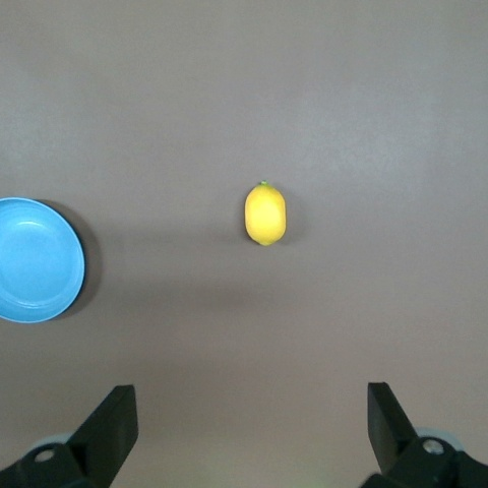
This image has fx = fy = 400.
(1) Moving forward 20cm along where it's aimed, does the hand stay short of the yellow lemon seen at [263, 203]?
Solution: yes
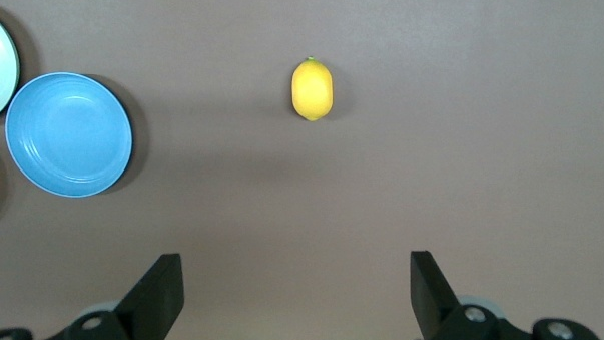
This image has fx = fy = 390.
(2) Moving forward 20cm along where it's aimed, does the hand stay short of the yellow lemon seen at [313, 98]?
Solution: yes
